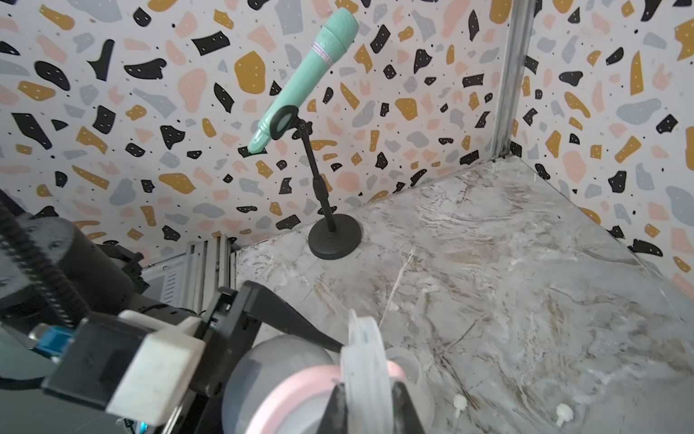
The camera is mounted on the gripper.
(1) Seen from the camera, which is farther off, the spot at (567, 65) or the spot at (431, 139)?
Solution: The spot at (431, 139)
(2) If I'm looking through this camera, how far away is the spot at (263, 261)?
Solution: 66.1 cm
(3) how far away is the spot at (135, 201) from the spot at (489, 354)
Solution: 70.6 cm
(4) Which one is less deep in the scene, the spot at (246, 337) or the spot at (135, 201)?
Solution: The spot at (246, 337)
